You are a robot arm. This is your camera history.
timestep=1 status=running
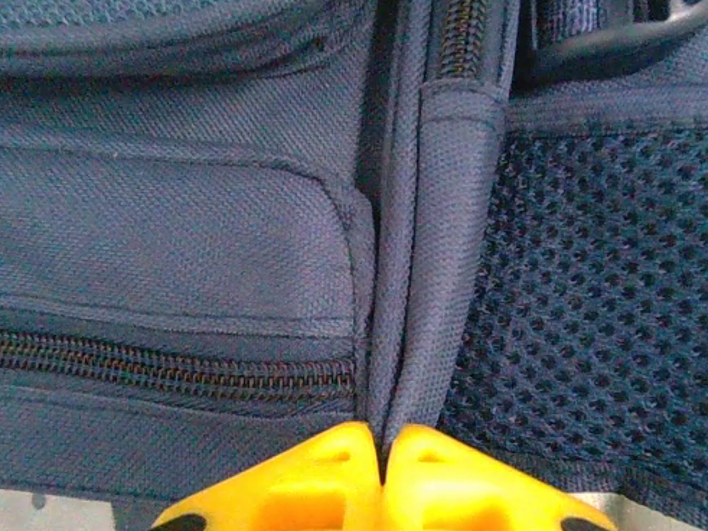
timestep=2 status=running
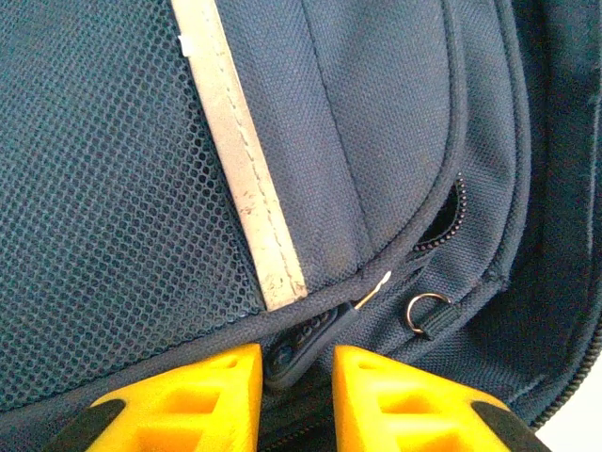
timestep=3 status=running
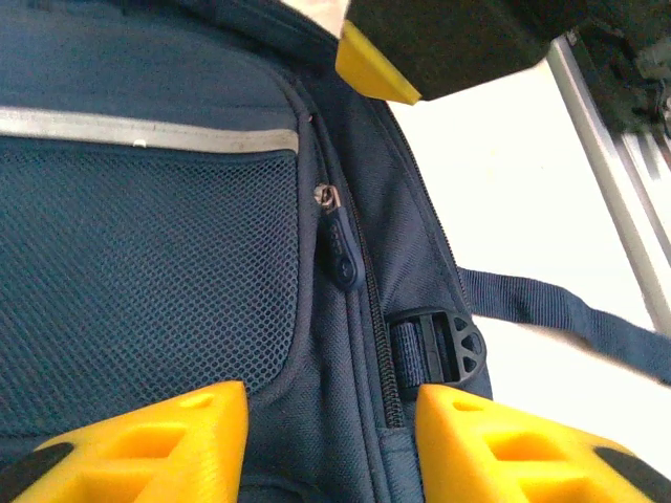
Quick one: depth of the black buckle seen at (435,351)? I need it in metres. Approx. 0.152 m.
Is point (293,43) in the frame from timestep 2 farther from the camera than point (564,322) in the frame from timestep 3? Nope.
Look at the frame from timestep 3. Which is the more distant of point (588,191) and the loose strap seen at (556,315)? Point (588,191).
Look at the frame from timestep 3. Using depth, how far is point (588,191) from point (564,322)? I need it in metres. Approx. 0.091 m.
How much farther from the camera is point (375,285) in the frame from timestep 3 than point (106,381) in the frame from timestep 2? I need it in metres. 0.079 m.
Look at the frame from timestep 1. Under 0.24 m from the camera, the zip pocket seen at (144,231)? Yep.
